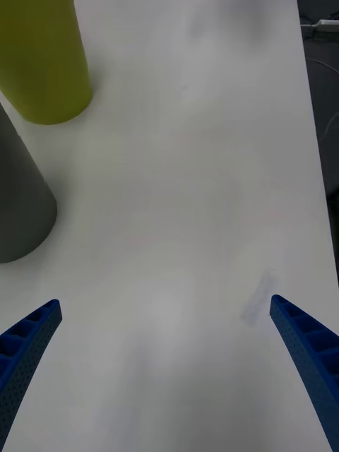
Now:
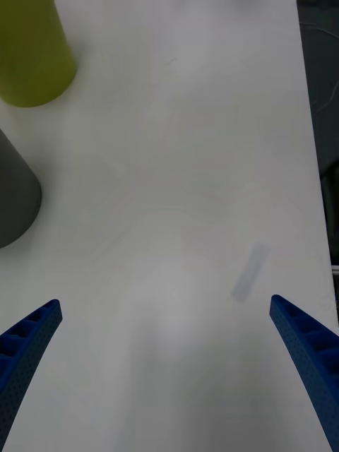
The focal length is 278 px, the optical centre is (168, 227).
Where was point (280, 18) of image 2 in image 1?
[286, 52]
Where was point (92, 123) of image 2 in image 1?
[108, 143]
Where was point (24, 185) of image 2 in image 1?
[43, 201]
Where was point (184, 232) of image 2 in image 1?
[197, 252]
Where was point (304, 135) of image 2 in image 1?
[312, 162]
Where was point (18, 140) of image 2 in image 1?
[36, 157]
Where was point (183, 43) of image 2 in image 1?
[196, 72]
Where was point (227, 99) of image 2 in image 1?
[237, 125]
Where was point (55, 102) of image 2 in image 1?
[72, 122]
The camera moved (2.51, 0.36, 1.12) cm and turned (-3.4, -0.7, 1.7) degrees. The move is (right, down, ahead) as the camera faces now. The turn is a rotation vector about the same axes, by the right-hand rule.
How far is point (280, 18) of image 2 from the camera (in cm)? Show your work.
Same point in image 1: (286, 52)
Lens distortion: small
With the camera's turn undone = (286, 52) rotated by (3.4, 0.7, -1.7) degrees = (289, 23)
Shift in x = 289 - 280 = 9 px, too small to triangulate
Estimated depth ≈ 54.5 cm
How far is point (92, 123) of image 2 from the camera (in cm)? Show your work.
Same point in image 1: (108, 143)
Lens distortion: small
With the camera's turn undone = (108, 143) rotated by (3.4, 0.7, -1.7) degrees = (108, 127)
Shift in x = 108 - 92 = 16 px
Pixels from centre = 108 - 168 = -60 px
Depth = (focal length · move right - pixels from centre · move ahead) / shift = (278 · 2.51 - (-60) · 1.12) / 16 = (697.78 - (-67.2)) / 16 = 764.98 / 16 = 47.8 cm
